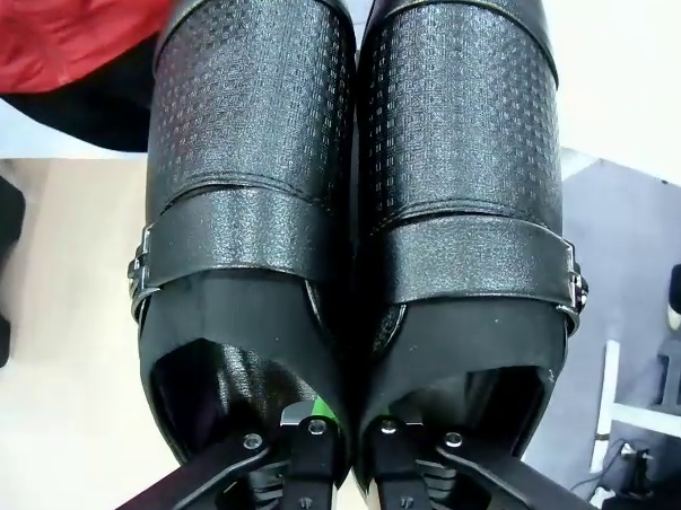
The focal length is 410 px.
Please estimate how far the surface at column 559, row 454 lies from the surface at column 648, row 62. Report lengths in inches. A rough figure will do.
48 inches.
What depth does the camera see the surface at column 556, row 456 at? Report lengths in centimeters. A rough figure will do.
112 centimeters.
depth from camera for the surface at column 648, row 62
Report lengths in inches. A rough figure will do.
16 inches.
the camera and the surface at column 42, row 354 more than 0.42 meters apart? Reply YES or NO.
NO.
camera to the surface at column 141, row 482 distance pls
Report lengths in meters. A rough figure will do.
0.28 meters.
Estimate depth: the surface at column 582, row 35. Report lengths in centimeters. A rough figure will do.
39 centimeters.
